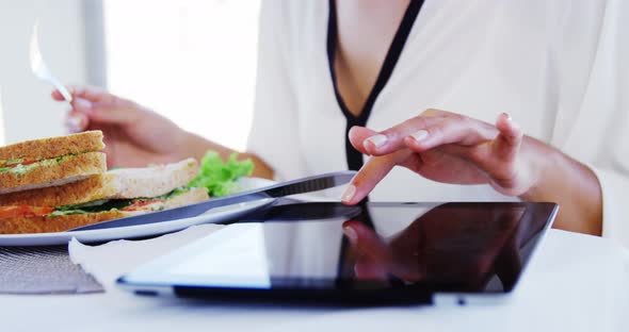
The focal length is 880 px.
Judging by eye, the white napkin at [130, 252] is 50.3 cm from the camera.
In camera coordinates, the silver fork at [42, 65] has a depth of 77.8 cm.
For the tomato slice at [141, 204] versus the tablet computer at [357, 253], closer to the camera is the tablet computer.
Relative to the camera, the spot at pixel [554, 51] sits at a depth of 89.8 cm.
The spot at pixel [338, 98] is at a depth of 103.4 cm.
Of the spot at pixel [530, 30] and the spot at pixel [18, 173], the more remote from the camera is the spot at pixel [530, 30].
